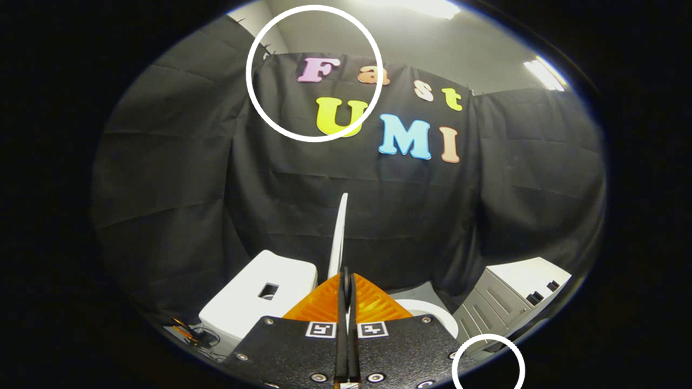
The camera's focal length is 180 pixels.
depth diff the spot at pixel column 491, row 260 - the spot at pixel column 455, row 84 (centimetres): -20
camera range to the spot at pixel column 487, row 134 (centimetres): 103
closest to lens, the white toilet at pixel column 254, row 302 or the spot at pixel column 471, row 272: white toilet at pixel column 254, row 302
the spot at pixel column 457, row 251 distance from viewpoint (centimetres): 119
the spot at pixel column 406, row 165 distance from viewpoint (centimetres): 106
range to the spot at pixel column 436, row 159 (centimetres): 109
